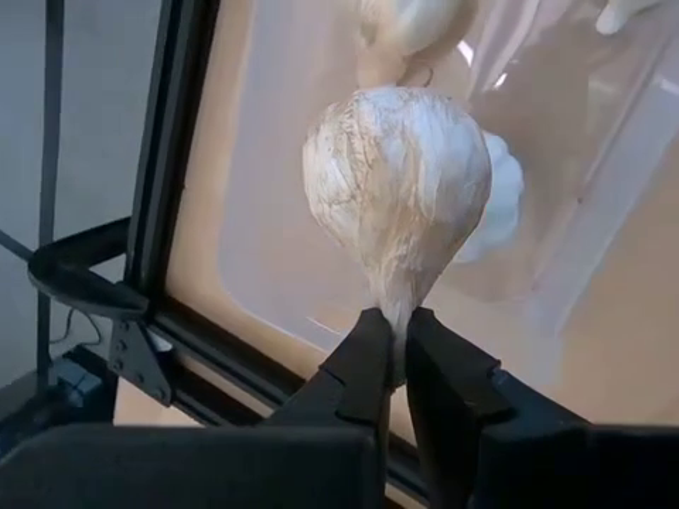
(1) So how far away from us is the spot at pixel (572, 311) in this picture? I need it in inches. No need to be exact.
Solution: Approx. 9 inches.
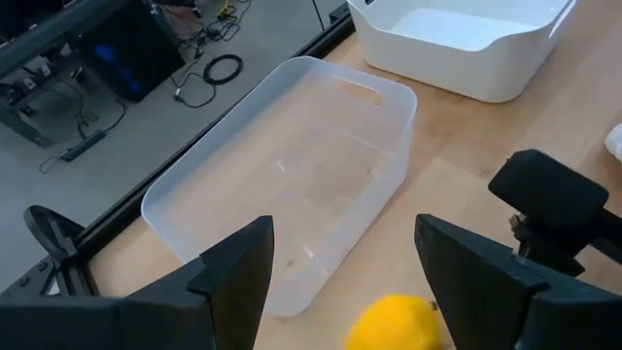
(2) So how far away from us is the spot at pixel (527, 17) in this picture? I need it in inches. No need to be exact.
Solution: Approx. 13 inches.
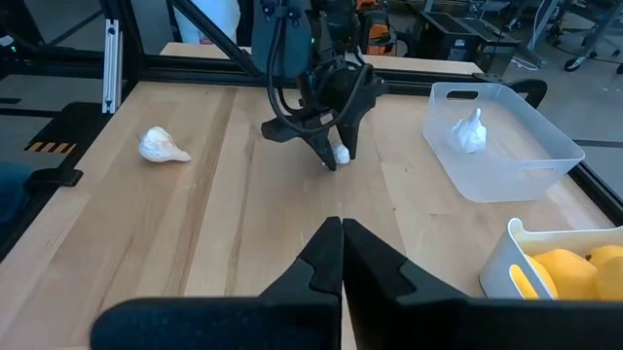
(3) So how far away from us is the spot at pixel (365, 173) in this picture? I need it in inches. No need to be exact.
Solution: Approx. 18 inches.
